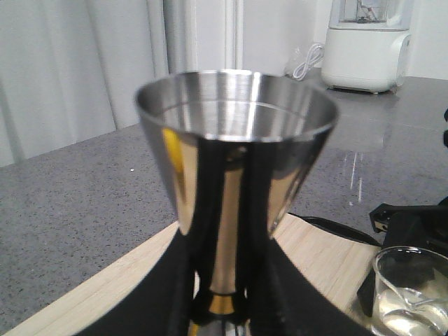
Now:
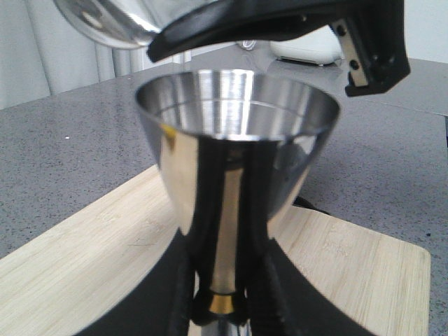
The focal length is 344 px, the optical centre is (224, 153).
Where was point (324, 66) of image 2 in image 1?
[379, 94]
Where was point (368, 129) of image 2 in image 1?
[432, 159]
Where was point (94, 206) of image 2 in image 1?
[160, 237]
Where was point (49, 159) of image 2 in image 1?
[116, 190]
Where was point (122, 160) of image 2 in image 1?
hidden
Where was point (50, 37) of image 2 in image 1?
[117, 78]
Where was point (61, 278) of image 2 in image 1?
hidden
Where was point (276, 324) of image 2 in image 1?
on the gripper
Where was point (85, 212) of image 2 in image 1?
[151, 242]
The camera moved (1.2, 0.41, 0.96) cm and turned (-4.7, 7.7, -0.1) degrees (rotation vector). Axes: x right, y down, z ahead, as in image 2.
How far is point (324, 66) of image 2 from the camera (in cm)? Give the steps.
Same point in image 1: (379, 94)
Lens distortion: small
With the camera's turn undone = (379, 94) rotated by (4.7, -7.7, 0.1) degrees = (328, 68)
Shift in x = 328 − 324 = 4 px, too small to triangulate
Estimated depth ≈ 96.5 cm
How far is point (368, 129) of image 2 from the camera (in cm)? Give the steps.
Same point in image 1: (432, 159)
Lens distortion: small
With the camera's turn undone = (432, 159) rotated by (4.7, -7.7, 0.1) degrees = (374, 132)
Shift in x = 374 − 368 = 6 px, too small to triangulate
Estimated depth ≈ 56.9 cm
